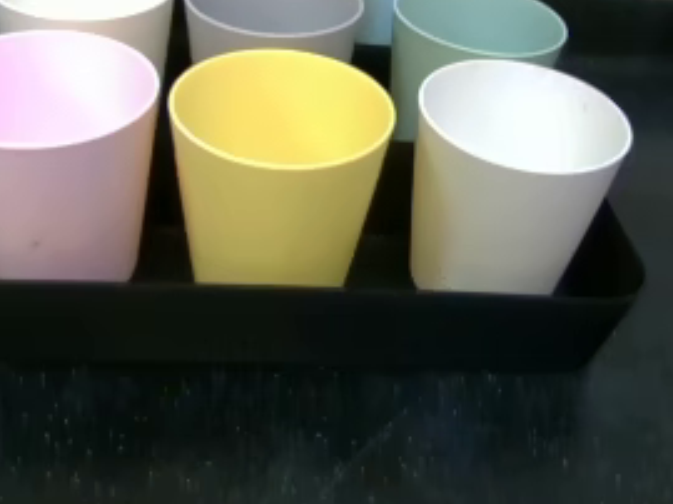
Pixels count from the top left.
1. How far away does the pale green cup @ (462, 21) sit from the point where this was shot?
Around 36.5 cm.
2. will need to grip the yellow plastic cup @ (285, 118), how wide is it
I'd estimate 6.2 cm.
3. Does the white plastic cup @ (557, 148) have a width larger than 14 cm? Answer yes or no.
no
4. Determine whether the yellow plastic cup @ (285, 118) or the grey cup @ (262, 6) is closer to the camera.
It looks like the yellow plastic cup is nearer.
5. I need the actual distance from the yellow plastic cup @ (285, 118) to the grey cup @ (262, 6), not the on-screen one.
roughly 7.3 cm
